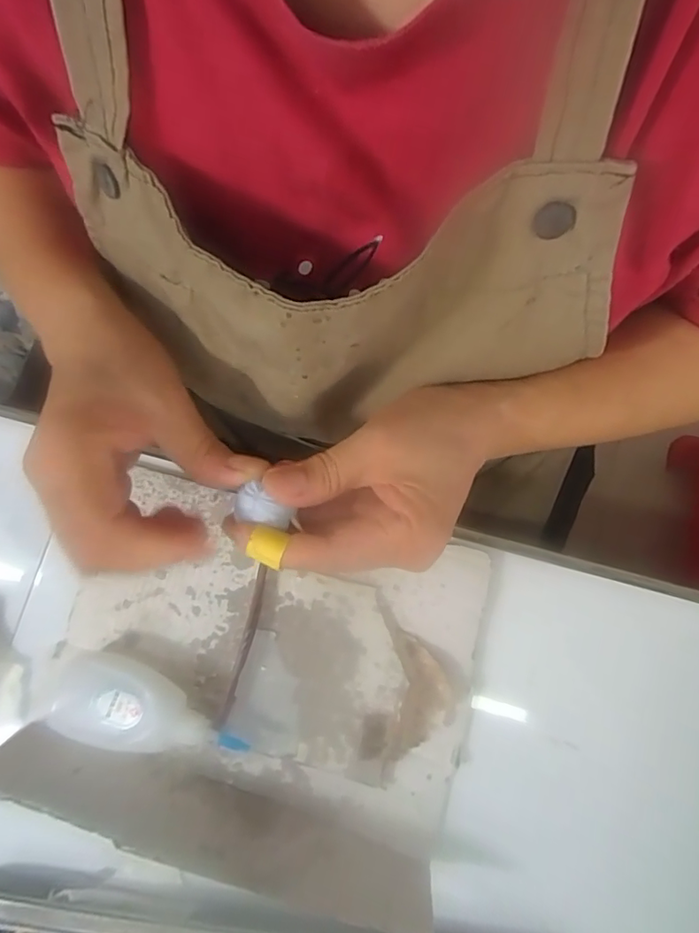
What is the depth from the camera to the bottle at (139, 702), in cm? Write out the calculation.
Opposite edges: (55, 683), (213, 736)
True size across the view ≈ 9.0 cm
Apparent size = √((213 − 55)² + (736 − 683)²) = 167 px
Focal length ≈ 520 px
Distance from the camera = focal length × true size ÷ apparent size = 520 × 9.0 ÷ 167 = 28.0 cm
